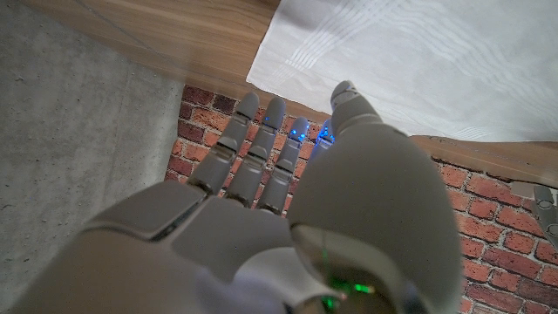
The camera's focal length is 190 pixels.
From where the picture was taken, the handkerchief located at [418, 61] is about 7.2 inches away.
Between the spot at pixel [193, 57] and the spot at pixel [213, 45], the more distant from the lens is the spot at pixel [193, 57].
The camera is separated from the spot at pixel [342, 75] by 10.3 inches.
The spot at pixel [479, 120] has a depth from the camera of 10.7 inches.
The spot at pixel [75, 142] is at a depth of 21.1 inches.
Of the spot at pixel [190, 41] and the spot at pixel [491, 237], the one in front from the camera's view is the spot at pixel [190, 41].
